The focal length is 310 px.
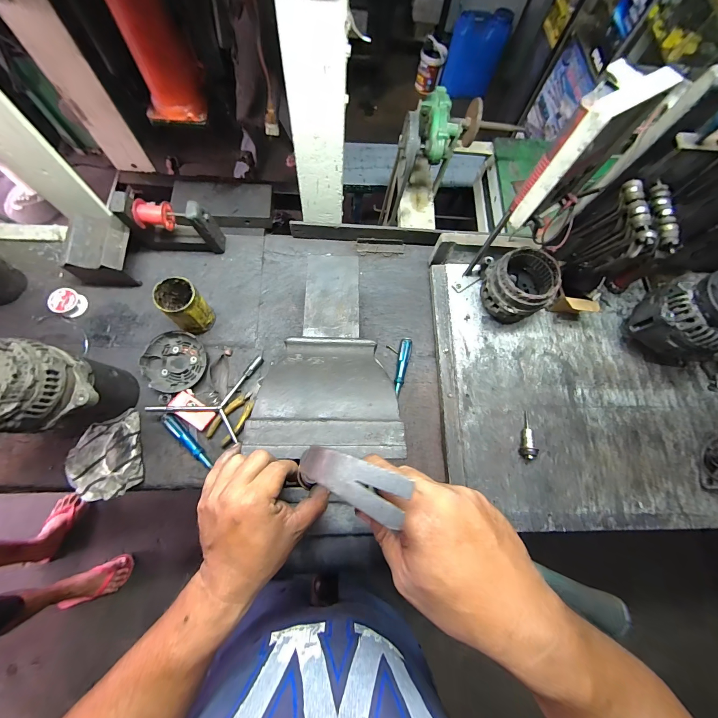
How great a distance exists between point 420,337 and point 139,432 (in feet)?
2.065

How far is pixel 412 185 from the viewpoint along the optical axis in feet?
3.106

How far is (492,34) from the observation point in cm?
193.5

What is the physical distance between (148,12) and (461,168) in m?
1.165

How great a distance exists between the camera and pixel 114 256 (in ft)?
2.087

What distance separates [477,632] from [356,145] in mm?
1666

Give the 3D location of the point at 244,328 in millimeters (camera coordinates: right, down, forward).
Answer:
(-262, -70, 697)

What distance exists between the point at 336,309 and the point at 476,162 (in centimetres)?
120.9

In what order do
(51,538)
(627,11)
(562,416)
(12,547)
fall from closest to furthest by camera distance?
(562,416), (627,11), (12,547), (51,538)

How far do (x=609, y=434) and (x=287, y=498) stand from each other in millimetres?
690

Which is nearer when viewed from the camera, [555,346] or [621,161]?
[621,161]

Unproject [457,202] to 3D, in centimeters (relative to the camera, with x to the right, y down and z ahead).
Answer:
(51.7, -82.4, 160.4)

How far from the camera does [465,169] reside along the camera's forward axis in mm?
1348

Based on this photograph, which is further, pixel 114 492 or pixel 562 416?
pixel 562 416

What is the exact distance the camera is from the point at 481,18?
186.9 centimetres

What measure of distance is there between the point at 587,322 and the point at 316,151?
741 mm

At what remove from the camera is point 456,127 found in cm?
72.2

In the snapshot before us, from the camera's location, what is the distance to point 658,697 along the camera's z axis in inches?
8.73

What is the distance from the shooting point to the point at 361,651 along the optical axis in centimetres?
30.7

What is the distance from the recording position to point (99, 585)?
45.94 inches

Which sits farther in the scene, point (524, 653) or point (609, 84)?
point (609, 84)

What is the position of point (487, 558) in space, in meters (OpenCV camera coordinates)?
(0.088, 0.137, 0.209)

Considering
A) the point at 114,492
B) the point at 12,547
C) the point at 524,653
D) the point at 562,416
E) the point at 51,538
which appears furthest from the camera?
the point at 51,538
